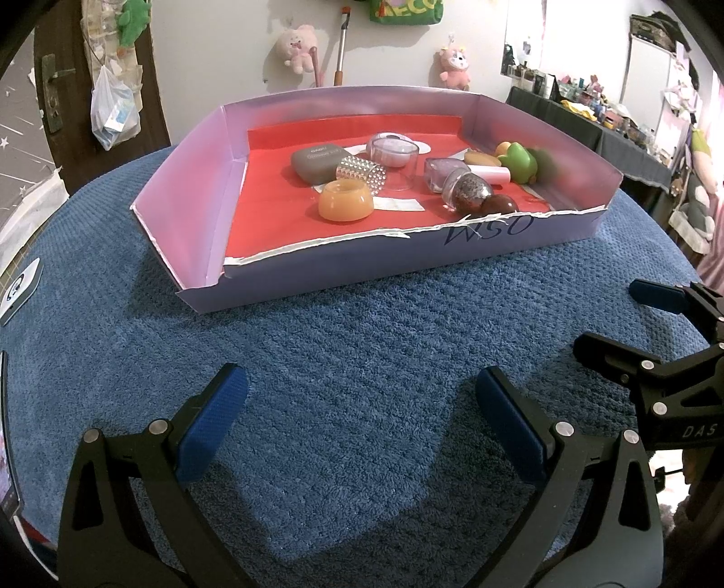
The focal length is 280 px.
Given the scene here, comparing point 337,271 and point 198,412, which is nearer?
point 198,412

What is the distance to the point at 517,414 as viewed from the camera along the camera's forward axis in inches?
2.76

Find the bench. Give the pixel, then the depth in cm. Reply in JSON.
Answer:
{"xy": [362, 339], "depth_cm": 12.3}

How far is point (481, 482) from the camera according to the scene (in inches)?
3.11

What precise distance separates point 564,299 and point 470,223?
8.6 cm

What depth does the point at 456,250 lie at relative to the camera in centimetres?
13.6

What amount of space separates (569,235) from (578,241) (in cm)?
3.0

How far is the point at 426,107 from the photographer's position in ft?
0.896

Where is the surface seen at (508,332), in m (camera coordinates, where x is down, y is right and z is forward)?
(0.021, 0.074, 0.124)

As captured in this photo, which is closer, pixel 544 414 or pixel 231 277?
pixel 544 414

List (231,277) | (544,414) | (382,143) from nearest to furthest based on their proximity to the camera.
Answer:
(544,414) < (231,277) < (382,143)

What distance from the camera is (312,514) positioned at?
0.074 m

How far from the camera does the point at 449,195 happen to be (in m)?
0.182

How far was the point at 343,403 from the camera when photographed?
0.103m

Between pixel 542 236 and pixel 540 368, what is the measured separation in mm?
89

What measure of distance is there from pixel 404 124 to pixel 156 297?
299mm

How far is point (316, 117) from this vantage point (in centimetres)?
25.7

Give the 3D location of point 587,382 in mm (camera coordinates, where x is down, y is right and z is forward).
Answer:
(48, 116, 101)
